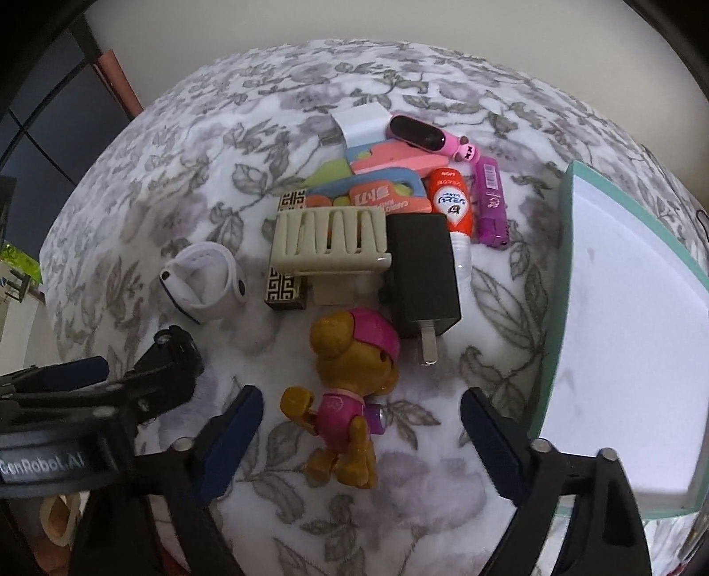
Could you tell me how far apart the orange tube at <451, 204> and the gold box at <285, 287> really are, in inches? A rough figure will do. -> approximately 4 inches
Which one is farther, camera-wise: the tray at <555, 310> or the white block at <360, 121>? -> the white block
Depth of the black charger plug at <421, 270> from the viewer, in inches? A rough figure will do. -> approximately 4 inches
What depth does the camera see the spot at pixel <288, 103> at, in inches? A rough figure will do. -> approximately 9 inches
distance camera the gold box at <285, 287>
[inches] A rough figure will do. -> approximately 6 inches
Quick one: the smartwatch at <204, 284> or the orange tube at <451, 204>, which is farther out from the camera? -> the smartwatch
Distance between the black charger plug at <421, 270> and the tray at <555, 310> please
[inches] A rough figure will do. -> approximately 3 inches
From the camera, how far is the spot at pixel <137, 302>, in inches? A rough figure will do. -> approximately 7 inches
